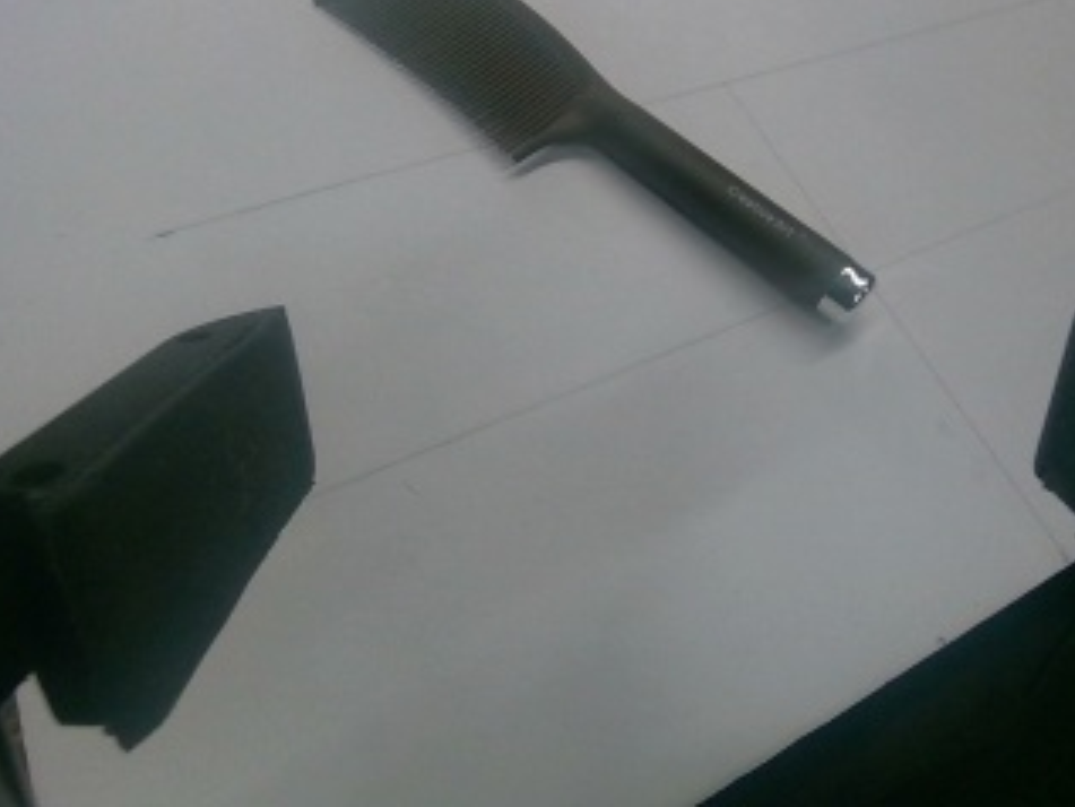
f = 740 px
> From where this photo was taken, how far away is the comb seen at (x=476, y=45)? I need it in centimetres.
Around 26 cm
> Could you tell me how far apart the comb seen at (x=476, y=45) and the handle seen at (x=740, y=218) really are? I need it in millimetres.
Around 113 mm
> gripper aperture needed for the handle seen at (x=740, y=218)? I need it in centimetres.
Around 2 cm
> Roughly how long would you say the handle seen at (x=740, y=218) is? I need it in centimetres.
Around 11 cm
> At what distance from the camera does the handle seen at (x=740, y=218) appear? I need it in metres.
Around 0.23 m
